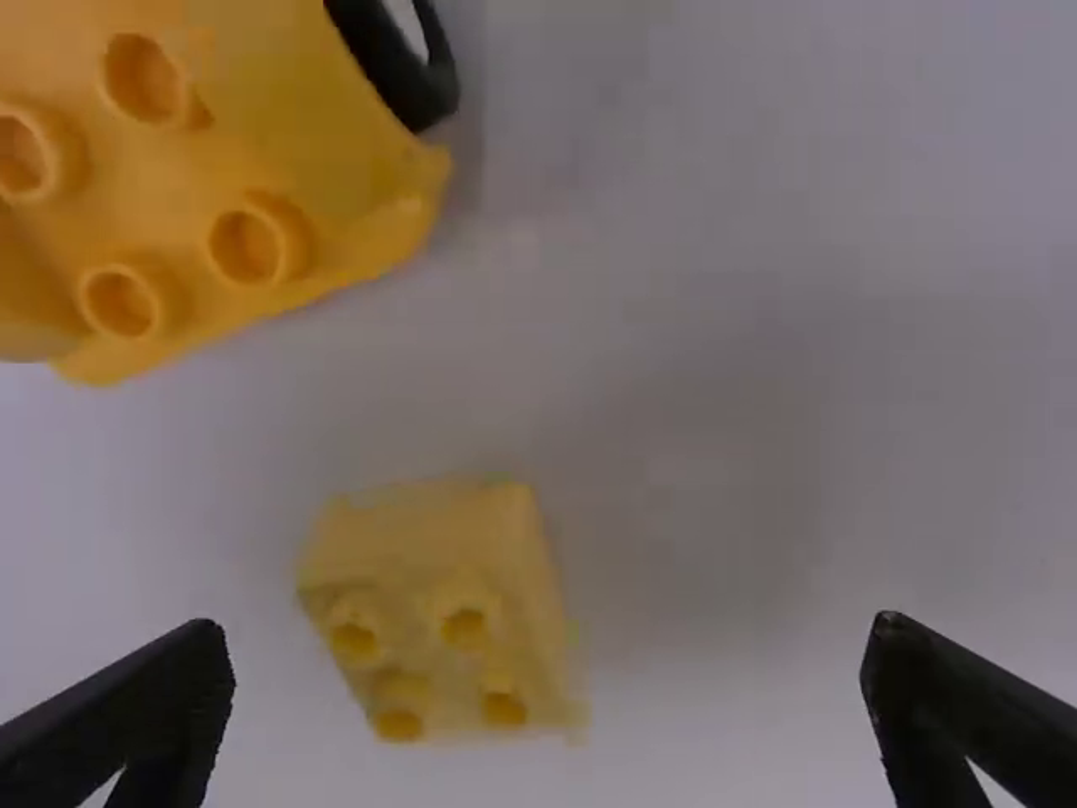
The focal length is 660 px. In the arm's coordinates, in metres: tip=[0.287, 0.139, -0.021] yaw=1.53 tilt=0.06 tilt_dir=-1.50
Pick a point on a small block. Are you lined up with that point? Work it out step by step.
Small block: pixel (441, 615)
Going straight down, the gripper lands at: (545, 651)
Gap right in the picture ≈ -0.014 m
Gap up in the picture ≈ 0.008 m
Picture right, in the arm's axes = (cos(yaw), sin(yaw)) = (cos(1.53), sin(1.53)) = (0.041, 0.999)
Picture up, in the arm's axes = (-sin(yaw), cos(yaw)) = (-0.999, 0.041)
Move = gap right × picture right + gap up × picture up = -0.014 × (0.041, 0.999) + 0.008 × (-0.999, 0.041) = (-0.009, -0.014) m
Goal = tip + move = (0.287, 0.139) + (-0.009, -0.014) = (0.278, 0.125) m
Distance to move = √((-0.009)² + (-0.014)²) = 0.017 m
Lined up (within 0.02 m)? 0.017 < 0.02, so yes
